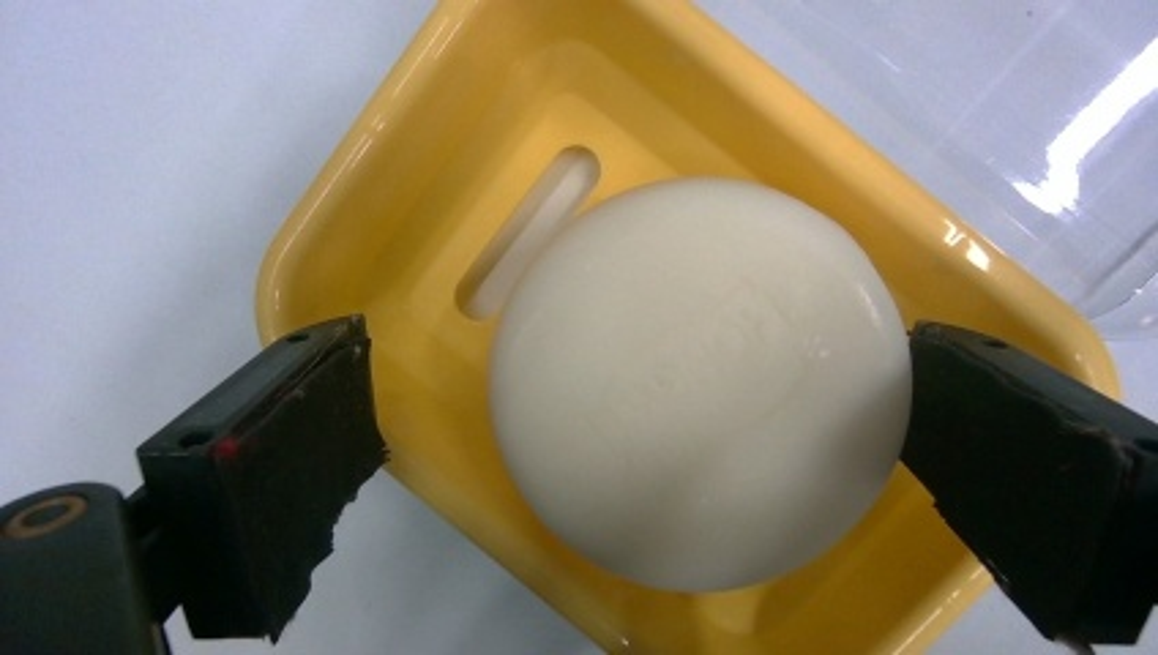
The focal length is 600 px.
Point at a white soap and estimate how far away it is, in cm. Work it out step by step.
Position in the image: (700, 375)
Opposite edges: (492, 383), (908, 383)
Size in pixels = 908 − 492 = 416 px
True size ≈ 5.8 cm
Distance = focal length × true size ÷ size in pixels = 600 × 5.8 ÷ 416 = 8.4 cm
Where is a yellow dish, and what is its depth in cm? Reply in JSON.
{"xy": [528, 77], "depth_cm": 11.4}
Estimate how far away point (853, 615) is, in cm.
10.5
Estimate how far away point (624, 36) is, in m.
0.100
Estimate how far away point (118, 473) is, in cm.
15.2
